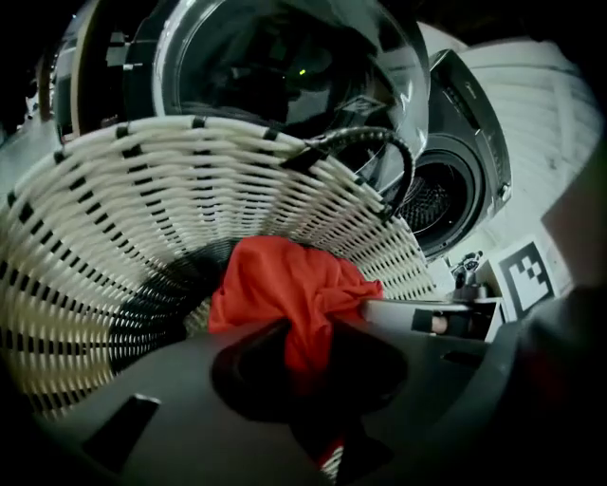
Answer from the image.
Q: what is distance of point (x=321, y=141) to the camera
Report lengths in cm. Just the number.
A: 9.5
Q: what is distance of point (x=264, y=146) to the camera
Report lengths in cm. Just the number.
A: 8.2
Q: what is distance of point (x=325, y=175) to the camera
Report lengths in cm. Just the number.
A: 11.8
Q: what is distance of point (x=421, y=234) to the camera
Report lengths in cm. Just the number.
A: 47.6
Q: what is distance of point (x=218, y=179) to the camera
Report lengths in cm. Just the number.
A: 9.0
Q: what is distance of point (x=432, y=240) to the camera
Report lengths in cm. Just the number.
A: 44.9
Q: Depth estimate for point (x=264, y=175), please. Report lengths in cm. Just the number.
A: 10.4
